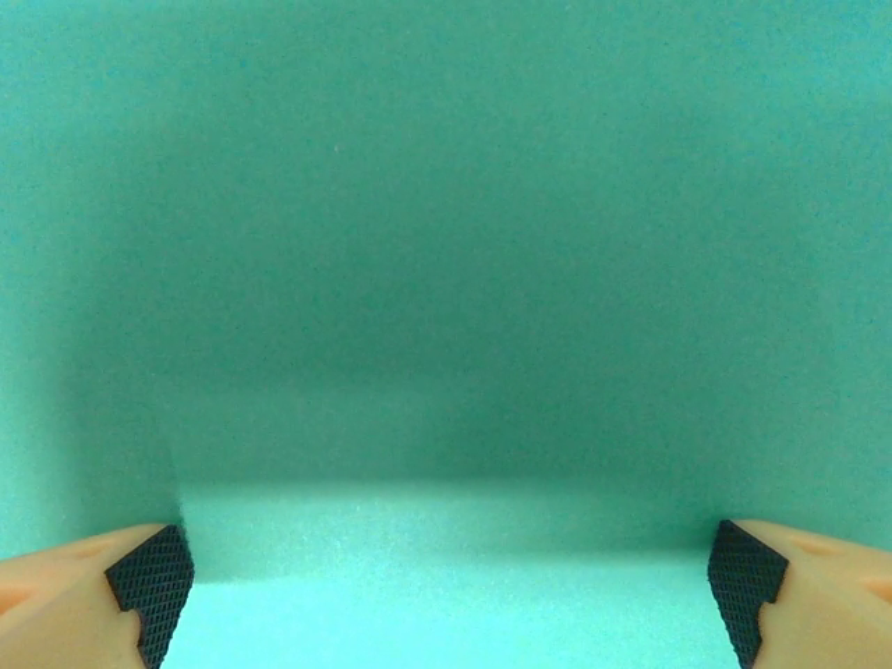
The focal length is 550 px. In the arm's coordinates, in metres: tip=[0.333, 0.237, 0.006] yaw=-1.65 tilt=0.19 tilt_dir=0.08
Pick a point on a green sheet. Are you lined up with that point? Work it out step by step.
Green sheet: at (446, 279)
Spot straight below the gripper: (449, 547)
Offset right in the image ~ -0.001 m
Offset up in the image ~ 0.046 m
Image right, in the arm's axes = (cos(yaw), sin(yaw)) = (cos(-1.65), sin(-1.65)) = (-0.079, -0.997)
Image up, in the arm's axes = (-sin(yaw), cos(yaw)) = (0.997, -0.079)
Move = offset right * image right + offset up * image up = -0.001 * (-0.079, -0.997) + 0.046 * (0.997, -0.079) = (0.046, -0.003) m
Target = tip + move = (0.333, 0.237) + (0.046, -0.003) = (0.379, 0.234) m
Length of the move = sqrt(0.046**2 + (-0.003)**2) = 0.046 m
Lined up (within 0.02 m)? 0.046 >= 0.02, so no
